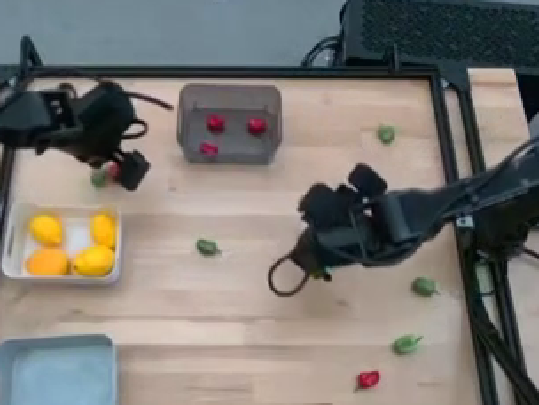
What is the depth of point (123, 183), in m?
0.89
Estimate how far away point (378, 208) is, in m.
0.72
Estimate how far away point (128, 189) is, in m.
0.90
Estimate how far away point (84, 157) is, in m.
0.88
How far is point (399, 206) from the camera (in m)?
0.71
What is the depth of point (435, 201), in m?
0.70
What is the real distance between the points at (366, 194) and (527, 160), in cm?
25.5
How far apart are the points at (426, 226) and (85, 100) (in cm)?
48.6
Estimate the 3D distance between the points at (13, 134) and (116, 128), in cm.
18.4
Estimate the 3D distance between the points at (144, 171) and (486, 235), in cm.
55.5
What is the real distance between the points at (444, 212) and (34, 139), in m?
0.54
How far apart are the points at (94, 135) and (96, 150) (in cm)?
2.5
